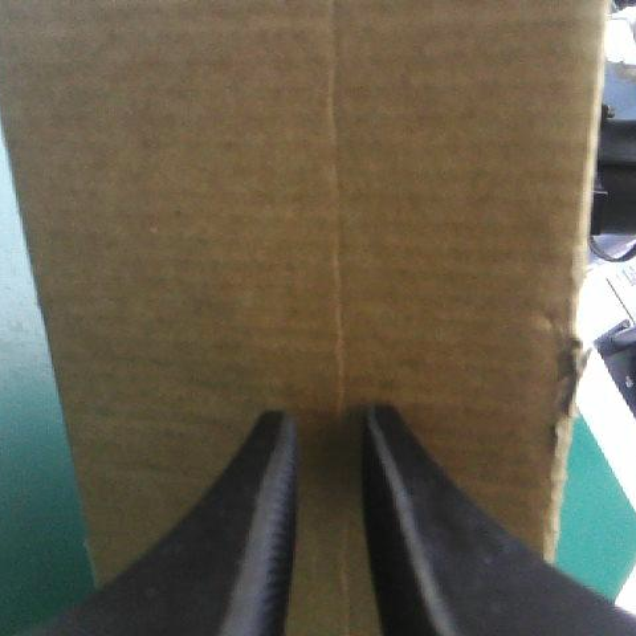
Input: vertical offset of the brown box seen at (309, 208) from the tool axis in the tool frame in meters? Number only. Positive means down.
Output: -0.044
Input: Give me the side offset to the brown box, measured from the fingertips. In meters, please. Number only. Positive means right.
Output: -0.004
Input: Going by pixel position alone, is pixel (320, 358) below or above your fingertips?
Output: above
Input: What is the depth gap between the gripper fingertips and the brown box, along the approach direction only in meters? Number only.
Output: 0.010
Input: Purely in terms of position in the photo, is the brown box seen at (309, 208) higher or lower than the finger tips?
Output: higher
